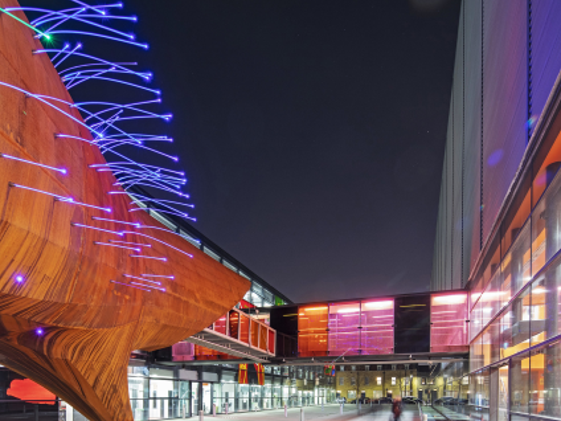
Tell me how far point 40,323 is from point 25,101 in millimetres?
4294

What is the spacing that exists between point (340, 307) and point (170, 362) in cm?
1004

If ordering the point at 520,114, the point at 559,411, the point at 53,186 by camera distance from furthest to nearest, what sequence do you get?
the point at 520,114, the point at 559,411, the point at 53,186

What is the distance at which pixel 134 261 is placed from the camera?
34.0 feet

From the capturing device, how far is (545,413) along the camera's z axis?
33.0 feet

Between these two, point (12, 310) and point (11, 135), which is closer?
point (11, 135)

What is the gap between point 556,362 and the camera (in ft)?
31.3

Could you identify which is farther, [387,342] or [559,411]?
[387,342]

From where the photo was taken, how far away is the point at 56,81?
23.3 ft

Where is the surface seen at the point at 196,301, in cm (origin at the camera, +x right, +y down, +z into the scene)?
(-208, 224, 1355)

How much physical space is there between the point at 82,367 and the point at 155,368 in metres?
19.7

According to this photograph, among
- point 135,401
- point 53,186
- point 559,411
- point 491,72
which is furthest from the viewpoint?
point 135,401

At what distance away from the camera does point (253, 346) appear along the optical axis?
1070 inches

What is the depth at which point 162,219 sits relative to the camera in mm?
29370

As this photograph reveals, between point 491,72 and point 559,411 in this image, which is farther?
point 491,72

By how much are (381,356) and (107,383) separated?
19.2 metres

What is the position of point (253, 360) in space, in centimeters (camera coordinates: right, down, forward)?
(-153, 843, 3082)

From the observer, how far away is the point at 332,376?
78817mm

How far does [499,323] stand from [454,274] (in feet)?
68.7

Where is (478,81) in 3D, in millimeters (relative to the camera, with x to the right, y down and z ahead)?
(7916, -5157, 22899)

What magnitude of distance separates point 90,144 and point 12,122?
275 centimetres

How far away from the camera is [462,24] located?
33.7 meters

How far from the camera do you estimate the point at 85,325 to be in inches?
379
